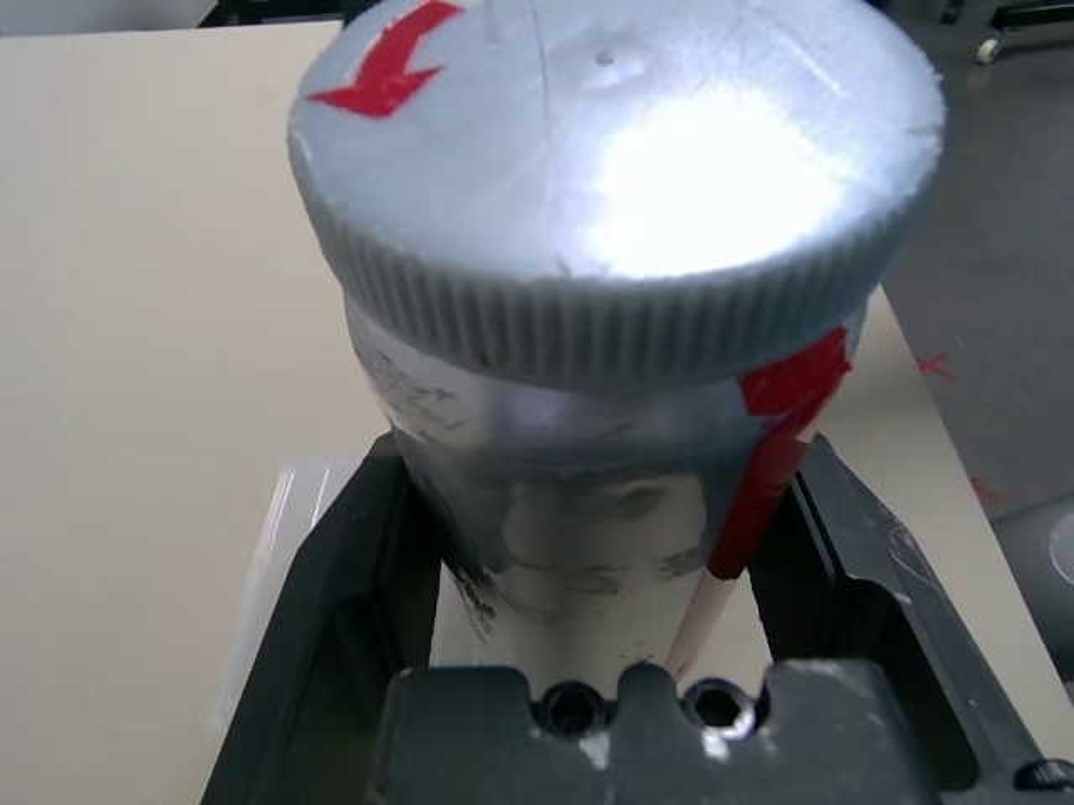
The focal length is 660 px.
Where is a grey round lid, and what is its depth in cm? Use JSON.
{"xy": [564, 192], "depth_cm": 5.1}
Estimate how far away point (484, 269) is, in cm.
4.9
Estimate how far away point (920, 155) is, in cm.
5.2
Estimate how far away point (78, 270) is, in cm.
35.1
